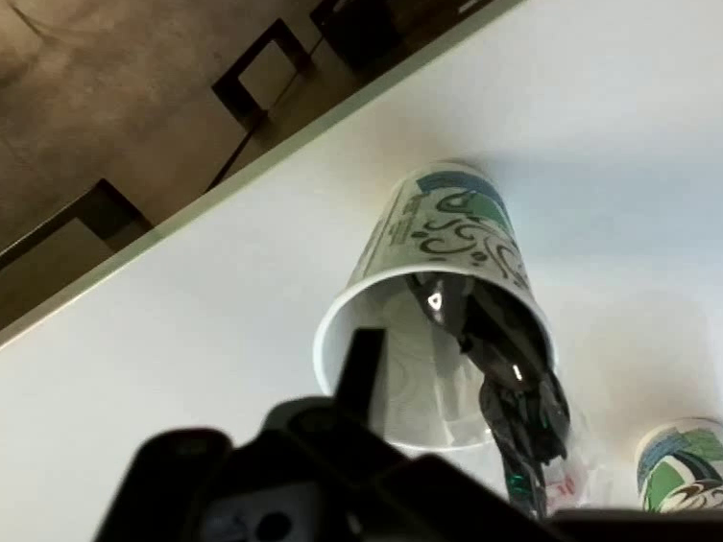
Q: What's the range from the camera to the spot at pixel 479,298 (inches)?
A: 9.4 inches
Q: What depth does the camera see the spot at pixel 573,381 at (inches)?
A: 15.7 inches
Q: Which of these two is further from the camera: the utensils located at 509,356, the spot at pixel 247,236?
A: the spot at pixel 247,236
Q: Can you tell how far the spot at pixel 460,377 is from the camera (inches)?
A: 10.6 inches
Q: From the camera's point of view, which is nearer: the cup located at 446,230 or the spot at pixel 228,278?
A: the cup located at 446,230
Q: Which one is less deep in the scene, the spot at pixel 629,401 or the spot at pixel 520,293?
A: the spot at pixel 520,293
